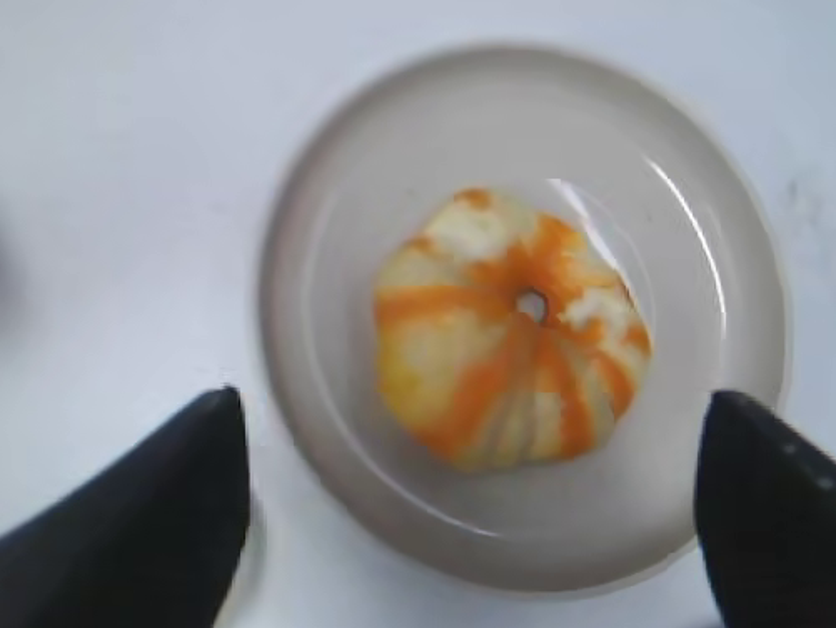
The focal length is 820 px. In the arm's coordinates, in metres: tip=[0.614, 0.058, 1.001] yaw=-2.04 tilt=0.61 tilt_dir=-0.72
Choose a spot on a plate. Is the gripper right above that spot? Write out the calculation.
Plate: pixel (705, 217)
Going straight down, the gripper lands at: (372, 438)
Error right in the image ≈ 0.148 m
Error up in the image ≈ 0.099 m
Image right, in the arm's axes = (cos(yaw), sin(yaw)) = (cos(-2.04), sin(-2.04)) = (-0.452, -0.892)
Image up, in the arm's axes = (-sin(yaw), cos(yaw)) = (0.892, -0.452)
Move = error right · image right + error up · image up = 0.148 · (-0.452, -0.892) + 0.099 · (0.892, -0.452) = (0.021, -0.177) m
Goal = tip + move = (0.614, 0.058) + (0.021, -0.177) = (0.635, -0.119) m
Distance to move = √(0.021² + (-0.177)²) = 0.178 m
Lined up (within 0.02 m)? 0.178 ≥ 0.02, so no
